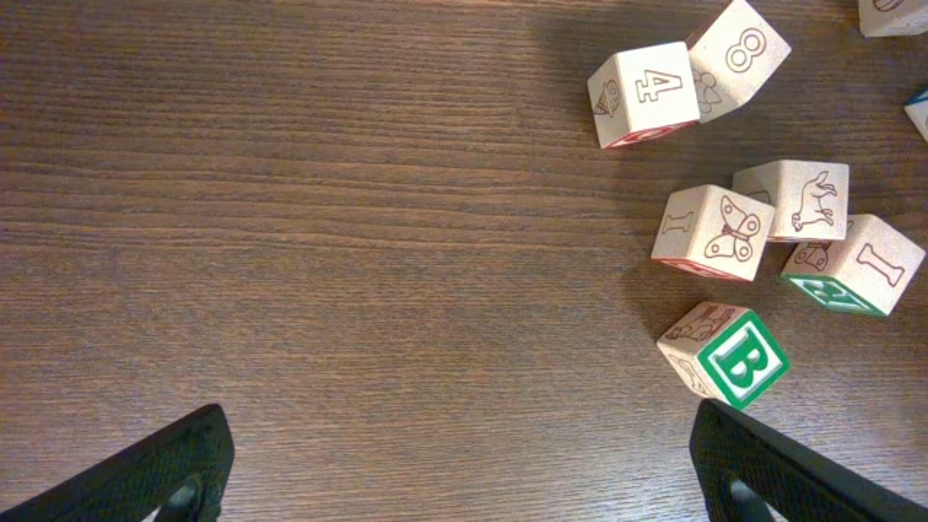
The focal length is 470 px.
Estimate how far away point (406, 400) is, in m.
0.199
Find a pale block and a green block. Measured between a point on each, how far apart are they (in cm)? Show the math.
Pale block: at (851, 273), depth: about 18.5 cm
Green block: at (743, 360), depth: about 18.0 cm
Difference in the image plane: about 5.7 cm
Depth difference = 18.5 - 18.0 = 0.5 cm
Straight-line distance = sqrt(difference in the image plane^2 + depth difference^2) = sqrt(5.7^2 + 0.5^2) = 5.7 cm
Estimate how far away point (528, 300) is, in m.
0.203
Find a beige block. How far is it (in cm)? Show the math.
Pixel: (740, 50)
Opposite edges: (695, 34), (755, 93)
Apparent size = sqrt((755 - 695)^2 + (93 - 34)^2) = 84 px
True size: about 3.2 cm
Distance from the camera = focal length * true size / apparent size = 470 * 3.2 / 84 = 17.9 cm
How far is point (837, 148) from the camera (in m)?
0.218
